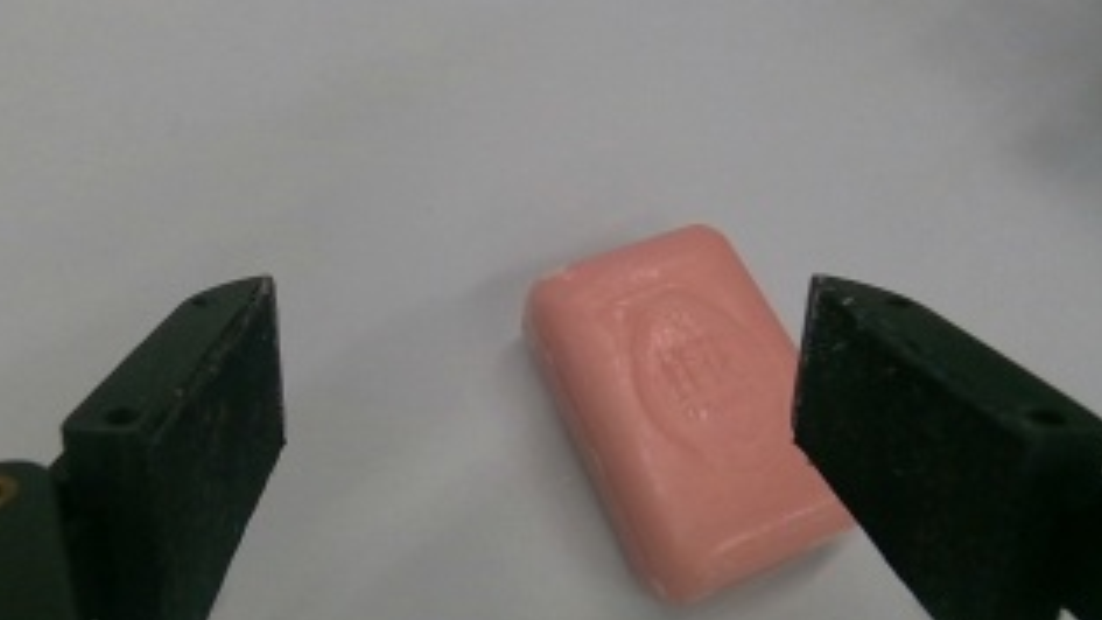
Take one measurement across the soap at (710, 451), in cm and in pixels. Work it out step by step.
Actual span ≈ 7.5 cm
Edge pixels: (617, 250), (764, 568)
Span in pixels = √((764 − 617)² + (568 − 250)²) = 350 px
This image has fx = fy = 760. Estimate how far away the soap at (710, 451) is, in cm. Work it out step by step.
Distance = focal length × actual span / span in pixels = 760 × 7.5 / 350 = 16.3 cm
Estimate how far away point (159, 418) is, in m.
0.07
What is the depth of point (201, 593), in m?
0.07
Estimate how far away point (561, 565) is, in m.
0.17
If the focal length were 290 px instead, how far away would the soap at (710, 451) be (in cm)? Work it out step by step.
Distance = focal length × actual span / span in pixels = 290 × 7.5 / 350 = 6.2 cm
